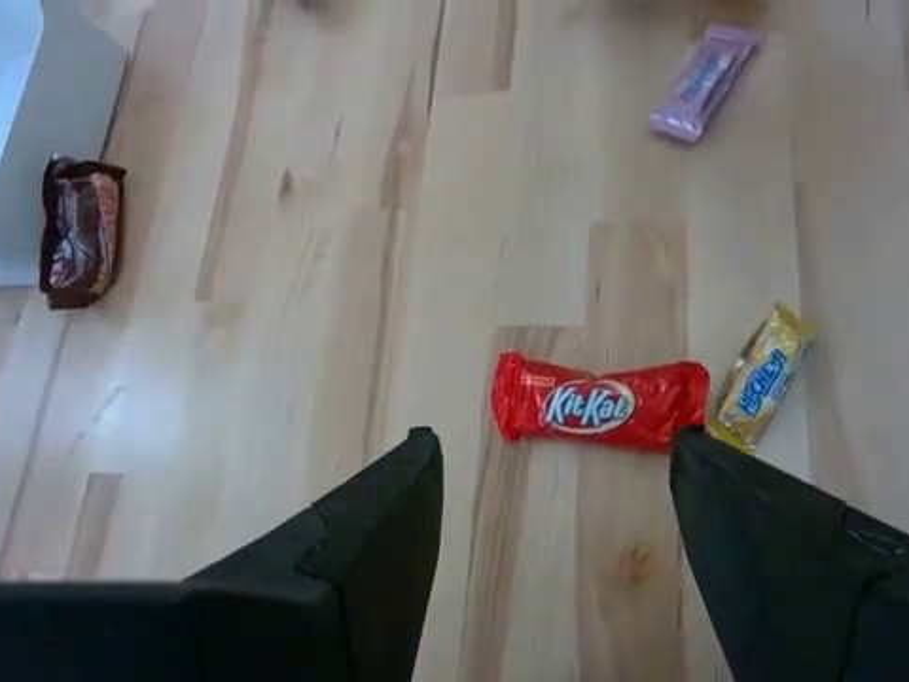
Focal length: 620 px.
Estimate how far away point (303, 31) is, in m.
0.370
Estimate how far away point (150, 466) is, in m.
0.314
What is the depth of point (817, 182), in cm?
25.5
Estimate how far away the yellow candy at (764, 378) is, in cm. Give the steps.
Real size ≈ 2.1 cm
Edge pixels: (735, 362), (786, 391)
Size in pixels = √((786 - 735)² + (391 - 362)²) = 59 px
Depth = focal length × real size / size in pixels = 620 × 2.1 / 59 = 22.1 cm
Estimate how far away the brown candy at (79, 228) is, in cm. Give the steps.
Real size ≈ 8.7 cm
Edge pixels: (73, 307), (85, 162)
Size in pixels = √((85 - 73)² + (307 - 162)²) = 145 px
Depth = focal length × real size / size in pixels = 620 × 8.7 / 145 = 37.2 cm
